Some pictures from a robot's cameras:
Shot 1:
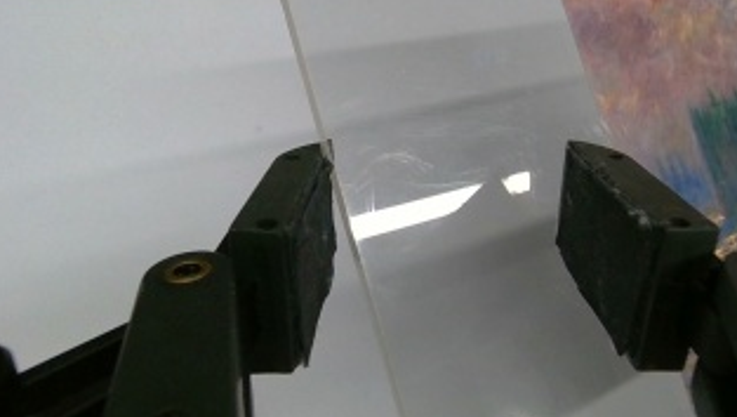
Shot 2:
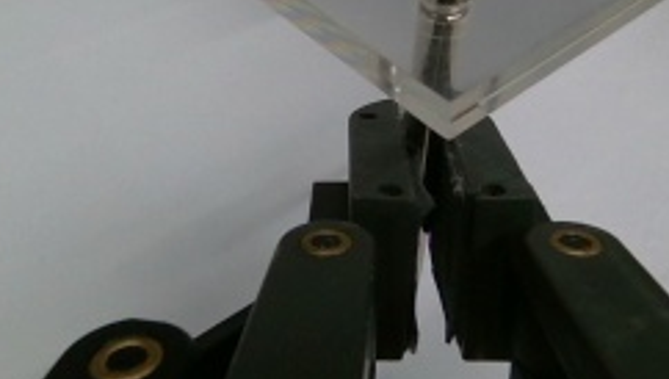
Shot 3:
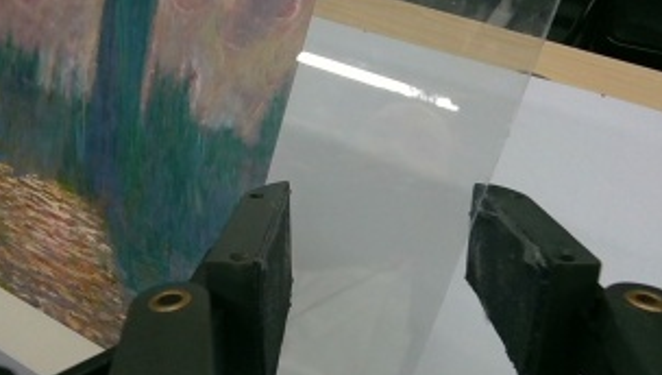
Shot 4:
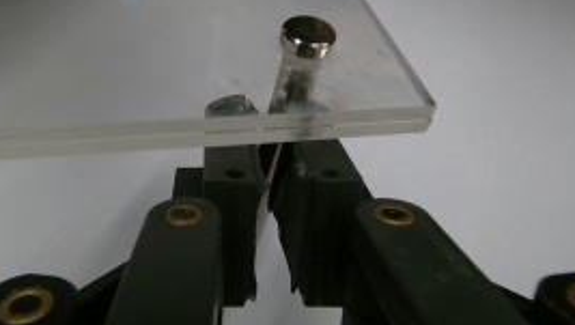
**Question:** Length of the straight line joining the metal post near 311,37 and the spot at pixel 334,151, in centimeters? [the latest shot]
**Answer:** That's roughly 2.2 centimeters.

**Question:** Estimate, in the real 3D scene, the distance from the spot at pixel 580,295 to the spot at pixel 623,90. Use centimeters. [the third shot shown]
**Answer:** That's roughly 39.3 centimeters.

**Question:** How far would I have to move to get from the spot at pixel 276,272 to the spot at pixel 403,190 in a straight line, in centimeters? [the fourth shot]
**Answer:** Roughly 5.1 centimeters in a straight line.

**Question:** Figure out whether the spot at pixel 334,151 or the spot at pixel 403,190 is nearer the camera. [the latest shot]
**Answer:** The nearer one is the spot at pixel 334,151.

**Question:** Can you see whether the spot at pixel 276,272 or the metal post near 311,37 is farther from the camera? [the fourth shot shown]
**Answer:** It's the spot at pixel 276,272.

